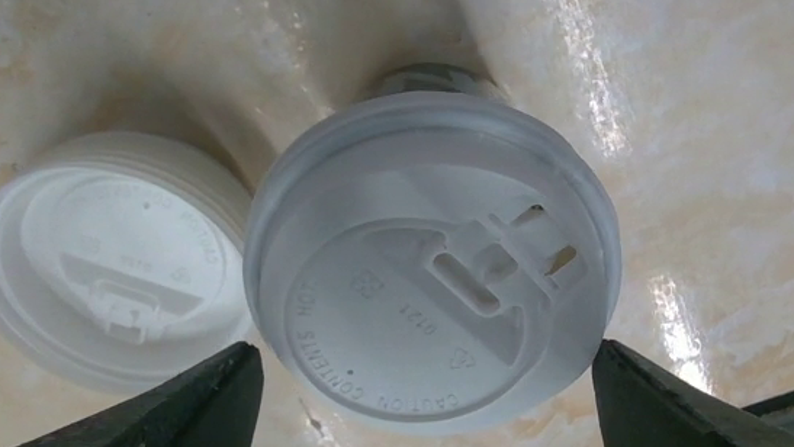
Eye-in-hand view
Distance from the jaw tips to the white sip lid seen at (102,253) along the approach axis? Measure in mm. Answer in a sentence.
The forward offset of the white sip lid seen at (102,253) from the gripper's fingertips along the gripper's axis is 60 mm.
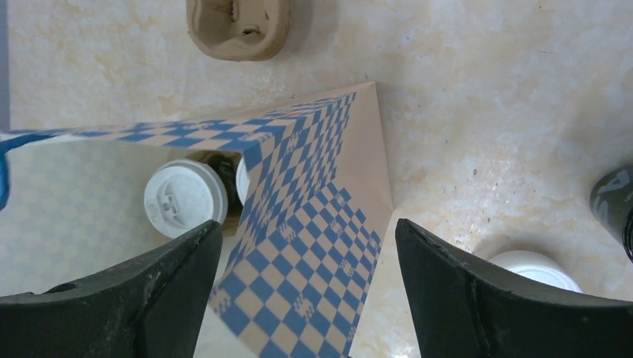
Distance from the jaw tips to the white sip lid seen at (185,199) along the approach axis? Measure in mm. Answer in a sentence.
The forward offset of the white sip lid seen at (185,199) from the gripper's fingertips along the gripper's axis is 122 mm.
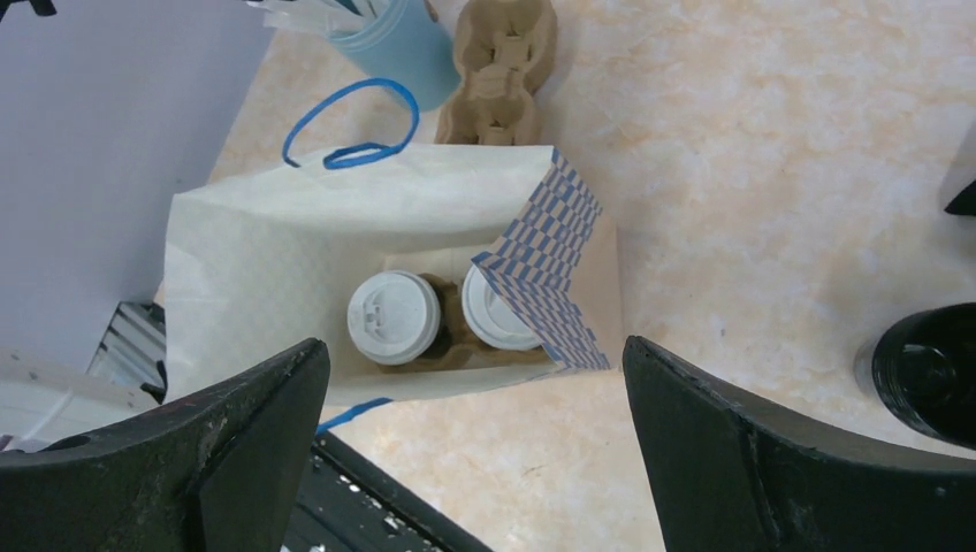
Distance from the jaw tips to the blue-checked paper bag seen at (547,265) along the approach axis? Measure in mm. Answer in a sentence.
The forward offset of the blue-checked paper bag seen at (547,265) from the gripper's fingertips along the gripper's axis is 159 mm.
